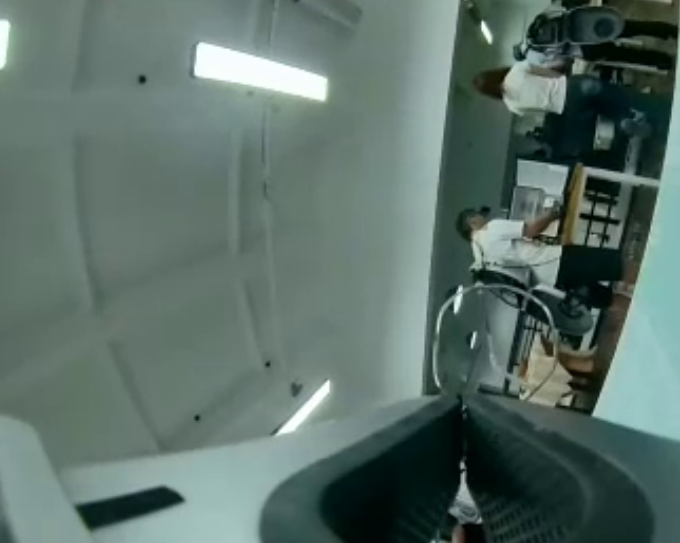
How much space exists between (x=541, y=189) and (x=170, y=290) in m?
3.209

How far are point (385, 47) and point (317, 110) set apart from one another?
3.510 feet

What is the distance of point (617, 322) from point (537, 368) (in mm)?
882

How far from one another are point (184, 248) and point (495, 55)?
19.057ft

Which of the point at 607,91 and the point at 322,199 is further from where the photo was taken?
the point at 322,199

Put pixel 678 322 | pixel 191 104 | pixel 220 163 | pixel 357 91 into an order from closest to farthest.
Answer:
1. pixel 678 322
2. pixel 191 104
3. pixel 220 163
4. pixel 357 91

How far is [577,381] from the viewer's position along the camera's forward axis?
251.0 centimetres

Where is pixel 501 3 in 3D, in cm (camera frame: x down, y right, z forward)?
(-493.0, 251.3, 411.5)

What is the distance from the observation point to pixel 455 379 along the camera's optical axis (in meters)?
6.276

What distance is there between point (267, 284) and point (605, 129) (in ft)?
12.113

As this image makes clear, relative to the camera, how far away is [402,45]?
3.009 m

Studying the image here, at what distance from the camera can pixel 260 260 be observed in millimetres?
3649

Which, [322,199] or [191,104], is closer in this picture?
[191,104]

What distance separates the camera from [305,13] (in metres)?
2.833

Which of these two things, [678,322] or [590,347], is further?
[590,347]

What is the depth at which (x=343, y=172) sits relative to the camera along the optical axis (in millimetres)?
3905

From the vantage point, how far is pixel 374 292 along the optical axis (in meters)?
4.338

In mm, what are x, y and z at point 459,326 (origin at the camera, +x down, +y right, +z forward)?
(1099, 2218, 5813)

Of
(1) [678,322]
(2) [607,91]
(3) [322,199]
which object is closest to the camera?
(1) [678,322]

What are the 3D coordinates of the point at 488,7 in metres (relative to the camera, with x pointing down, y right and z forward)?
(-4.903, 2.329, 4.287)

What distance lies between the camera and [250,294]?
3.631 meters

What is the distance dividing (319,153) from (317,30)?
140.0 cm

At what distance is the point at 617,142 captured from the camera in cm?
173.9
